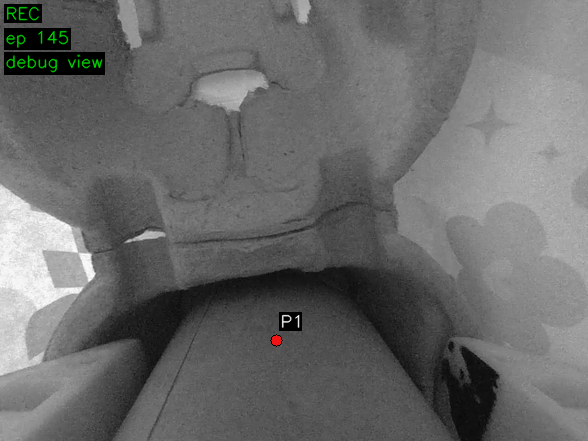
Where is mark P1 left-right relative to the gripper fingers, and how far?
0.4 centimetres left
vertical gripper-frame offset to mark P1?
1.8 centimetres up
